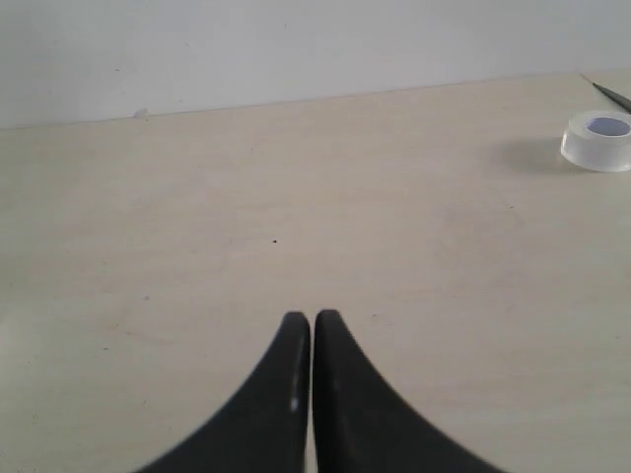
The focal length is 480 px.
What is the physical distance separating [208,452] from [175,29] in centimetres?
63.2

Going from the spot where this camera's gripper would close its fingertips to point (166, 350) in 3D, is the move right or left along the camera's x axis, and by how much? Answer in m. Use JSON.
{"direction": "left", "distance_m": 0.103}

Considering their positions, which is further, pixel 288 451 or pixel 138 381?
pixel 138 381

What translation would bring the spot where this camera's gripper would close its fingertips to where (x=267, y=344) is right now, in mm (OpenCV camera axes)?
(-32, 57, 217)

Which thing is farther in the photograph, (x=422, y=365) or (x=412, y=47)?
(x=412, y=47)

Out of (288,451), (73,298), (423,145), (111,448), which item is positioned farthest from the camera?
(423,145)

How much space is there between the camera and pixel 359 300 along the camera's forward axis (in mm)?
364

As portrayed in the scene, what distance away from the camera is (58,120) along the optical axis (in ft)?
2.242

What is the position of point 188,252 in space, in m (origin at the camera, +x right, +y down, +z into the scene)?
(-0.110, 0.032, 0.427)

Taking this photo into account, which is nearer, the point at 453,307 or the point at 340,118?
the point at 453,307

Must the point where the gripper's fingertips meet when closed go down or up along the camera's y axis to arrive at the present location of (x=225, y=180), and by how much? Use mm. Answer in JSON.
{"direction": "up", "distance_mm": 70}

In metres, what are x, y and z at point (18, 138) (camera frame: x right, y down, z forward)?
(-0.395, -0.104, 0.655)

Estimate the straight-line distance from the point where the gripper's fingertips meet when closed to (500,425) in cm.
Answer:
20.8

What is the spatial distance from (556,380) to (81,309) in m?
0.339

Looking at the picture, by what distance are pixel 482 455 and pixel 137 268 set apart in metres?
0.297

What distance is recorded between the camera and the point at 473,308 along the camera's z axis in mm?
347

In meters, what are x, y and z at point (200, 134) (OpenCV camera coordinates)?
(-0.145, -0.104, 0.621)

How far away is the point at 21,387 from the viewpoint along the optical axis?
0.326 metres

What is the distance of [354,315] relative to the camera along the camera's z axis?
13.85 inches

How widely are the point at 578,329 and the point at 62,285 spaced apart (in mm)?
392

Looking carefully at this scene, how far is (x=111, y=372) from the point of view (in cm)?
33.0

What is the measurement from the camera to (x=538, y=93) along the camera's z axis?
0.633 meters

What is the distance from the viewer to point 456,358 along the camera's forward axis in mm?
315

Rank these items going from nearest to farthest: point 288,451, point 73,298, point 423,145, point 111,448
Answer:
point 288,451 → point 111,448 → point 73,298 → point 423,145

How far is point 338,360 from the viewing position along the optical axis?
9.1 centimetres

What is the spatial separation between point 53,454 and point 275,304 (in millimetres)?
164

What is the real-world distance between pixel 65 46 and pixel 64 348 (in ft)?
1.418
